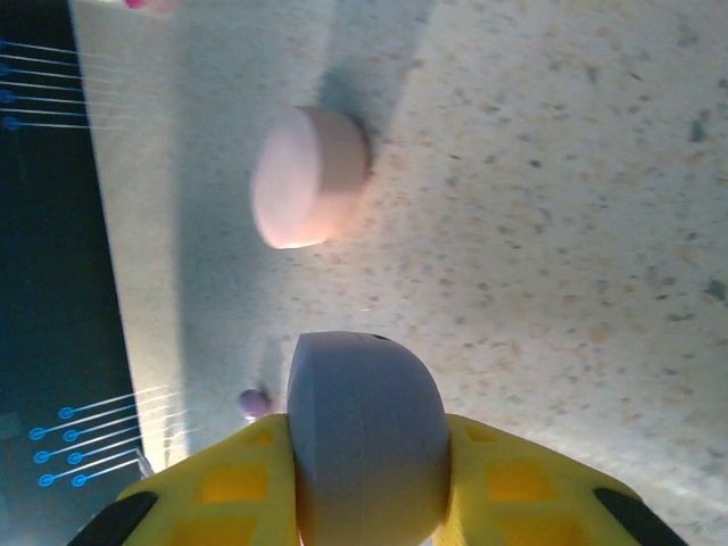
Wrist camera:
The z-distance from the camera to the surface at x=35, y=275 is 25.5 inches.
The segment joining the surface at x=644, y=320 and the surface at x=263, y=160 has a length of 5.4 inches.
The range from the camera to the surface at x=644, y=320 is 3.9 inches.
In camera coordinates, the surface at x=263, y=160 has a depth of 6.8 inches.
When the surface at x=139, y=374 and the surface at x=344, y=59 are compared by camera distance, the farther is the surface at x=139, y=374.
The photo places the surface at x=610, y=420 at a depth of 4.2 inches.
